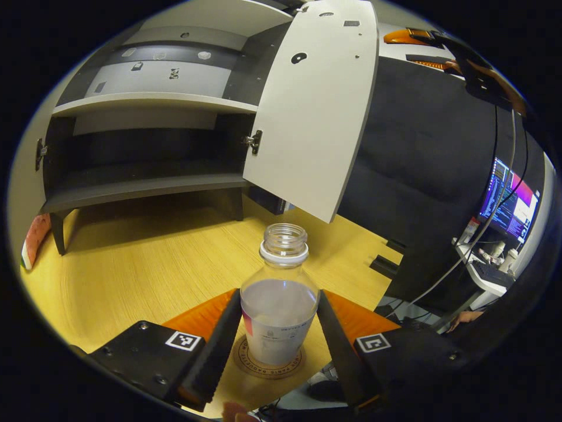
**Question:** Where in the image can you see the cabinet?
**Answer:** (143,146)

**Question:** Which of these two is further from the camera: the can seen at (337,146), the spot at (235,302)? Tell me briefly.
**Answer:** No can in view, so I can't say.

